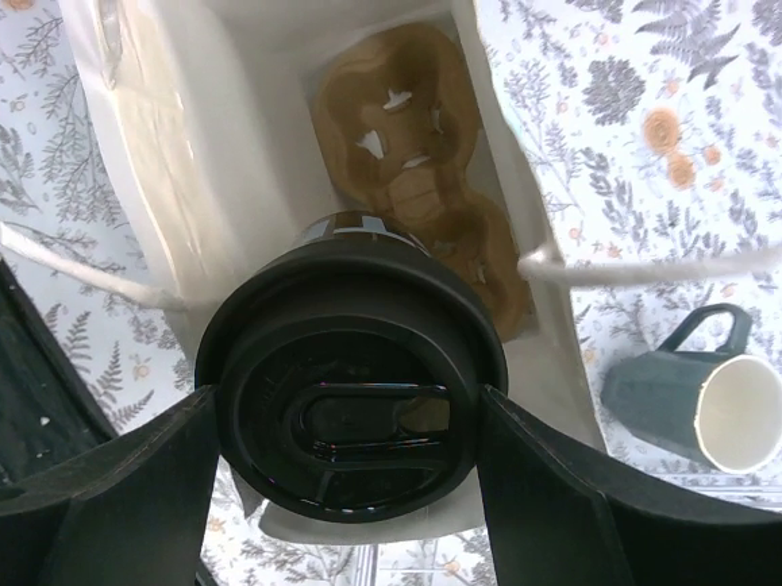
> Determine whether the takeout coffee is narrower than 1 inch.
no
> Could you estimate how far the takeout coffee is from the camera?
5.6 inches
